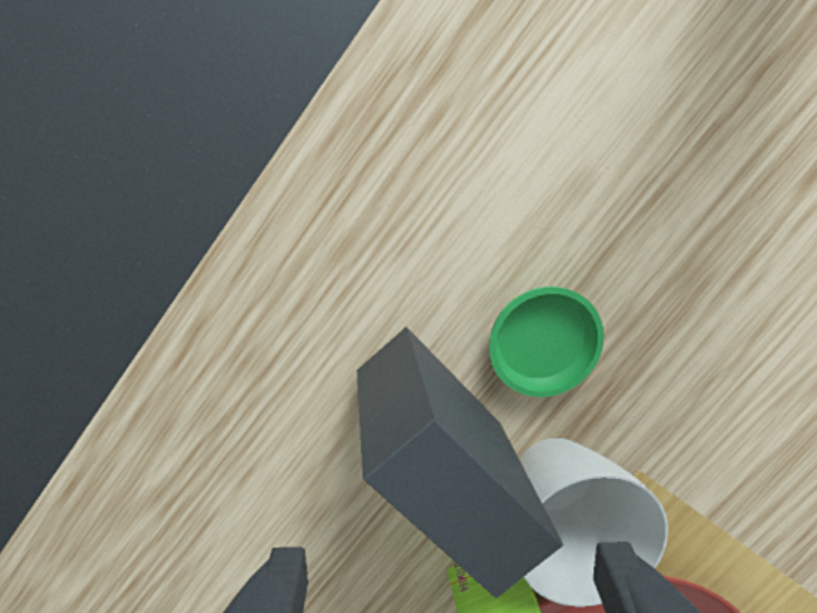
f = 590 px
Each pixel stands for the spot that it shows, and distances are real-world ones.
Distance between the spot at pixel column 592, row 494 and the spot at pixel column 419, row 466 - 21cm
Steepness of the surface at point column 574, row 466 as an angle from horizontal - 80 degrees
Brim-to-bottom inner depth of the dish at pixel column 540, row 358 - 1cm
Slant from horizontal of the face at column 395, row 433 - 90 degrees
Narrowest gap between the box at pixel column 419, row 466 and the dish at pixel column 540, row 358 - 2cm
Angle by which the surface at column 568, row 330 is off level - 0 degrees
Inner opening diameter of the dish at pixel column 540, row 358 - 7cm
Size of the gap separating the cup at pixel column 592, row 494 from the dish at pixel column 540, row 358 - 3cm
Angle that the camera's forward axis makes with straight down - 19 degrees
